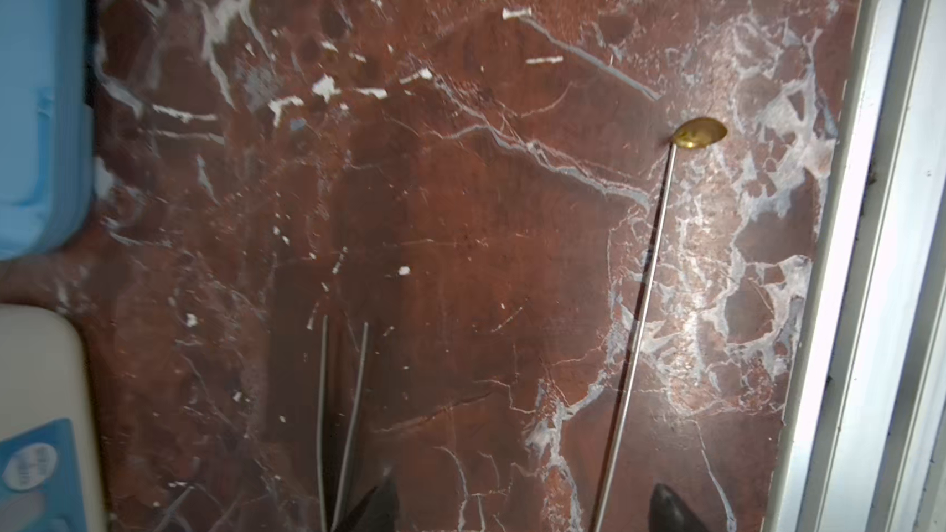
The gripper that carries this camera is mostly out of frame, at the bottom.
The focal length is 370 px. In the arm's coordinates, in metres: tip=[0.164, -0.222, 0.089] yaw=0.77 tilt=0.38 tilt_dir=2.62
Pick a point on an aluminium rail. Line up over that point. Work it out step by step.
Aluminium rail: at (890, 308)
Going straight down, the gripper lands at: (538, 389)
Error right in the image ≈ 0.149 m
Error up in the image ≈ 0.038 m
Image right, in the arm's axes = (cos(yaw), sin(yaw)) = (cos(0.77), sin(0.77)) = (0.718, 0.696)
Image up, in the arm's axes = (-sin(yaw), cos(yaw)) = (-0.696, 0.718)
Move = error right × image right + error up × image up = 0.149 × (0.718, 0.696) + 0.038 × (-0.696, 0.718) = (0.081, 0.131) m
Target = tip + move = (0.164, -0.222) + (0.081, 0.131) = (0.245, -0.091) m
Distance to move = √(0.081² + 0.131²) = 0.154 m
Lined up to begin with (within 0.02 m)? 0.154 ≥ 0.02, so no
